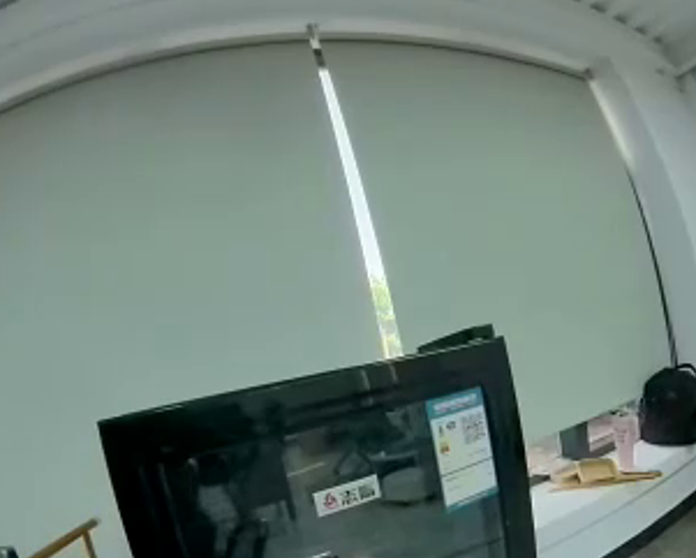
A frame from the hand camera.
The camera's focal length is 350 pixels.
Guess how far the door at (317, 466) is from the lens. -> 0.28m
What's the depth to the surface at (604, 109)? -> 2.15m
Estimate the distance that separates the door at (317, 466) and the surface at (458, 123). -> 1.80m
Is the surface at (458, 123) less than 0.73m out from the lens? -> No
Is the surface at (475, 309) nearer the camera than the surface at (225, 336), or is it the reverse? -> The surface at (225, 336)
